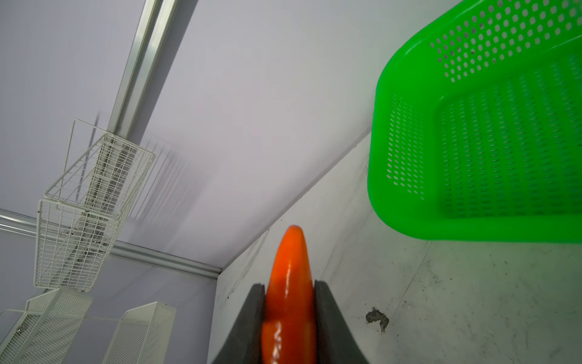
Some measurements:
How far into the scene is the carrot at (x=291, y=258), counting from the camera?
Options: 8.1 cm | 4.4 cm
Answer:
8.1 cm
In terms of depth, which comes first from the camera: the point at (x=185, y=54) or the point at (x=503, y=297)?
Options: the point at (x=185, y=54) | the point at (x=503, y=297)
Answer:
the point at (x=503, y=297)
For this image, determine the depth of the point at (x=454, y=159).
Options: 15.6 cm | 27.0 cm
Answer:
27.0 cm
